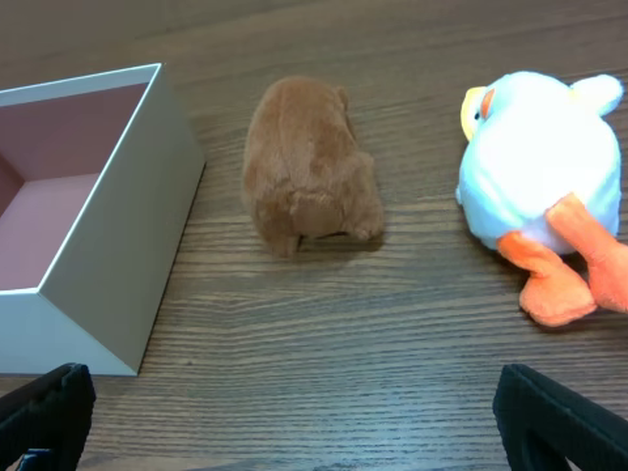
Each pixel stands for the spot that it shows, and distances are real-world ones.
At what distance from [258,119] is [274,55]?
25.2 centimetres

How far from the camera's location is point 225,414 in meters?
0.22

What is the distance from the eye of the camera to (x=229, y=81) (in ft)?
1.47

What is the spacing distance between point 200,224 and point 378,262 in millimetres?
136

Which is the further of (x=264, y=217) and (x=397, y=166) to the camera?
(x=397, y=166)

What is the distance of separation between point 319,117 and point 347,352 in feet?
0.44

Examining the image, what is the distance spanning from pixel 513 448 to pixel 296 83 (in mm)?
225

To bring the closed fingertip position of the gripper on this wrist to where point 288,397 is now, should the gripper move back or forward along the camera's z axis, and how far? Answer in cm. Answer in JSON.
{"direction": "forward", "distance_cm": 12.6}

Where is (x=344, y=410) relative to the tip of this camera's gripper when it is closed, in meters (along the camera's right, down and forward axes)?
(0.021, 0.052, 0.118)

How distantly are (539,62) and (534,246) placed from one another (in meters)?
0.23

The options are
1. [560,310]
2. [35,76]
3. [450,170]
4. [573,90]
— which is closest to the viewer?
[560,310]

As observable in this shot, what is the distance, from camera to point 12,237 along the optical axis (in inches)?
13.35

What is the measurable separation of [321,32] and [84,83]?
0.912 feet

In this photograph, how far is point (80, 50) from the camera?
0.58m

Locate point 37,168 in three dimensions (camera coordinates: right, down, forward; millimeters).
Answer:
(-255, -62, 373)

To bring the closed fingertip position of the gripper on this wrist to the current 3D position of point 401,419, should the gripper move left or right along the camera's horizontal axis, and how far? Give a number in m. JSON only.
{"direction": "right", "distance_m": 0.048}

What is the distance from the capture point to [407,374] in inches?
8.62

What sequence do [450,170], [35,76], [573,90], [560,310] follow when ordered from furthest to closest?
[35,76], [450,170], [573,90], [560,310]

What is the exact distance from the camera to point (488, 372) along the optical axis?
8.43 inches

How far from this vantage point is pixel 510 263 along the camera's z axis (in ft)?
0.82

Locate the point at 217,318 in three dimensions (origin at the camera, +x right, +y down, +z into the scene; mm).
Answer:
(-59, 51, 259)

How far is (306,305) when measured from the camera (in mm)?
254

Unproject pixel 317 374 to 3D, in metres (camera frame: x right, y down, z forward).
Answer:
(0.002, 0.074, 0.226)

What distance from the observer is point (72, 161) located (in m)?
0.37

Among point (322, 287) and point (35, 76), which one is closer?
point (322, 287)

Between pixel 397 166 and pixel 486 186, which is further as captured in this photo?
pixel 397 166

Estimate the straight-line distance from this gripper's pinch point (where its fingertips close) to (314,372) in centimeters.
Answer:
13.8
